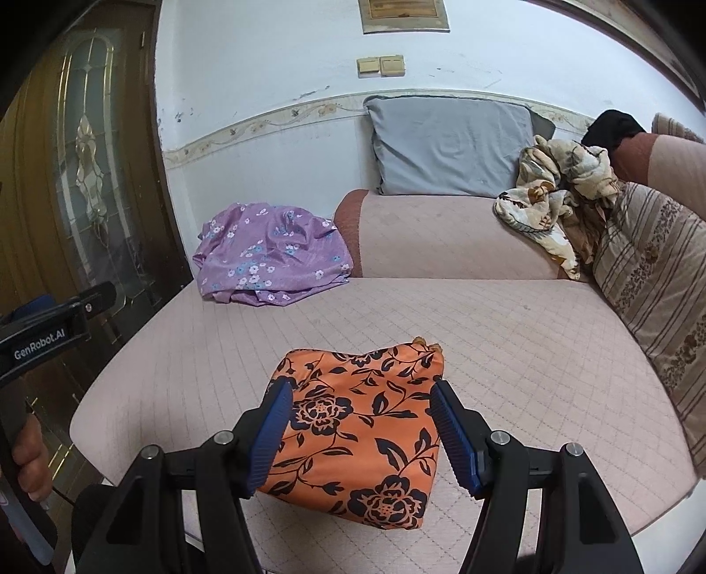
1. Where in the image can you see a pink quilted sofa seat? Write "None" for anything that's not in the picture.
(507, 353)
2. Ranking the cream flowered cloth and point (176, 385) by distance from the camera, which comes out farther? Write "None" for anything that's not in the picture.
cream flowered cloth
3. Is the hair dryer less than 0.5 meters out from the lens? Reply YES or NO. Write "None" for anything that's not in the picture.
None
